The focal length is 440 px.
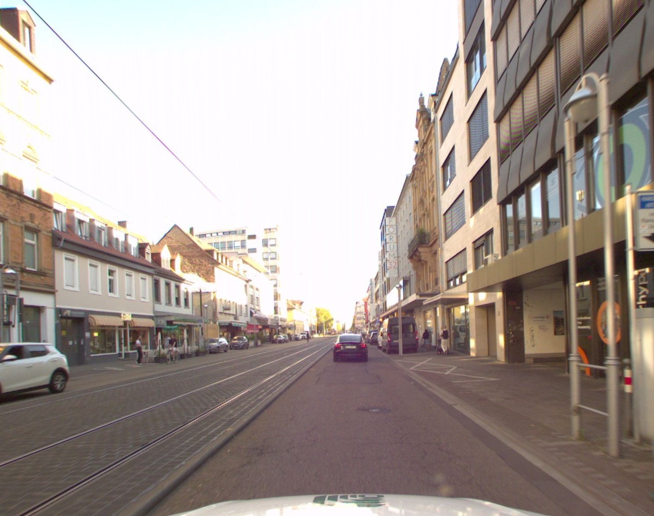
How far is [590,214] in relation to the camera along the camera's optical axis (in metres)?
8.92

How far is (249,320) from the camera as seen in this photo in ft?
233

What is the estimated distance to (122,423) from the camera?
702 centimetres

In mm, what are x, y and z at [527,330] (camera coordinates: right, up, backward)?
(8078, -2900, -16983)

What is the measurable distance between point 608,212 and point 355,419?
4780 millimetres

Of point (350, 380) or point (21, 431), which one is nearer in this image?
point (21, 431)

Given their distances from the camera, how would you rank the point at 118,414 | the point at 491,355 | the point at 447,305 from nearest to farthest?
1. the point at 118,414
2. the point at 491,355
3. the point at 447,305

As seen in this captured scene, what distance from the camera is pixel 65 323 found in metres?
27.7

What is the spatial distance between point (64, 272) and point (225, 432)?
24.8 m

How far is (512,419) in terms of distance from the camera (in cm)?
657

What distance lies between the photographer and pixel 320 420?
279 inches

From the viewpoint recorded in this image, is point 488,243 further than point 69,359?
Yes

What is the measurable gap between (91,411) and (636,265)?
1291cm

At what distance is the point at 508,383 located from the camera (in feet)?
35.7

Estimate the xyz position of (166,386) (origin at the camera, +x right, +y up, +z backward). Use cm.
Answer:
(-469, -373, -1251)

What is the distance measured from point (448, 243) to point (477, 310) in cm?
686

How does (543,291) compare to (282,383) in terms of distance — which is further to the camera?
(543,291)

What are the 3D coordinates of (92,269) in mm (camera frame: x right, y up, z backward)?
(-15407, -902, -29573)

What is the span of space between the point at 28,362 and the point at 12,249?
1325cm

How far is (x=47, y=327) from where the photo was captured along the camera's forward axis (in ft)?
79.4

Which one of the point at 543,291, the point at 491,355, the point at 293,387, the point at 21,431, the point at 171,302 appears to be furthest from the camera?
the point at 171,302

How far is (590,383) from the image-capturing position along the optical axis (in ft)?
33.0

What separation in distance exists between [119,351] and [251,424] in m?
29.6
